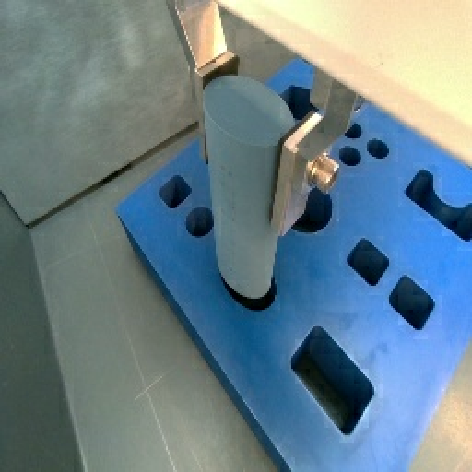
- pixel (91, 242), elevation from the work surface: 0.0 cm
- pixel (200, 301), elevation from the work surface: 4.9 cm
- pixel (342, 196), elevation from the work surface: 4.9 cm
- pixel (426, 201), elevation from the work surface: 3.6 cm
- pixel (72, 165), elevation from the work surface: 2.2 cm
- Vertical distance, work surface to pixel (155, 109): 2.6 cm
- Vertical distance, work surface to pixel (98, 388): 0.0 cm
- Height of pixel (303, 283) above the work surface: 4.9 cm
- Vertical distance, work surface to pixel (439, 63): 19.3 cm
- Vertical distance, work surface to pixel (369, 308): 4.9 cm
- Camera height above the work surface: 22.7 cm
